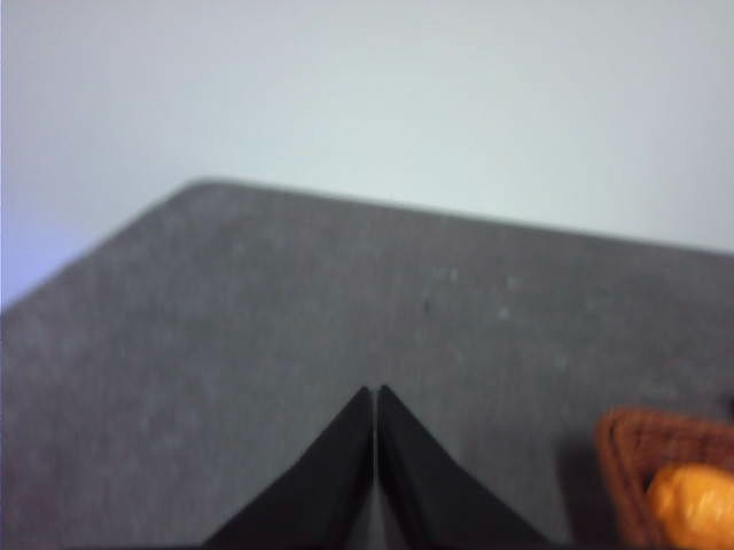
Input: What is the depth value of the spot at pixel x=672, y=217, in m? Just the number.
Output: 0.764
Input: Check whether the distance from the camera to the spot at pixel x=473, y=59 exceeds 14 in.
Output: yes
